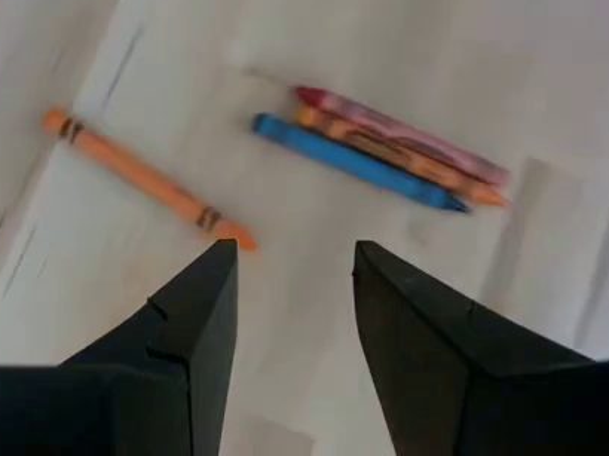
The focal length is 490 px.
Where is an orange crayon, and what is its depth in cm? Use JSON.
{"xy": [144, 177], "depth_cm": 18.0}
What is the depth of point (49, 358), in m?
0.18
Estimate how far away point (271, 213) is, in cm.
18.8
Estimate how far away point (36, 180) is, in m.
0.18
